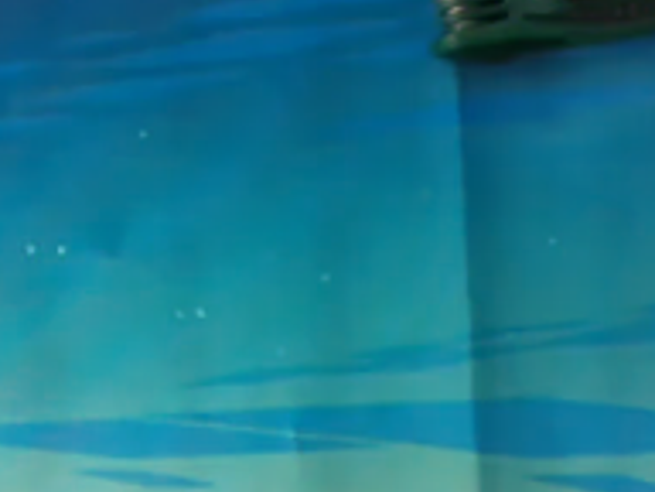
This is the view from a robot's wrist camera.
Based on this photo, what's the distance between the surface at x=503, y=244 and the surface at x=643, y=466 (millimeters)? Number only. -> 71
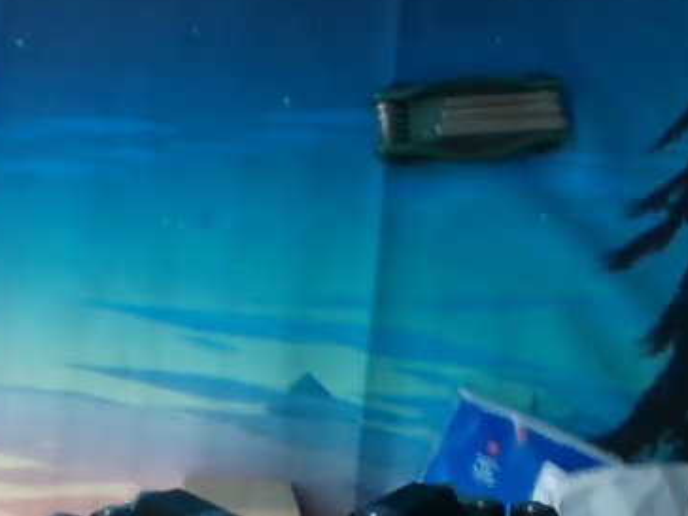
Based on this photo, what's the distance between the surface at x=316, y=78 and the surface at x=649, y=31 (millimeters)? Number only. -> 194
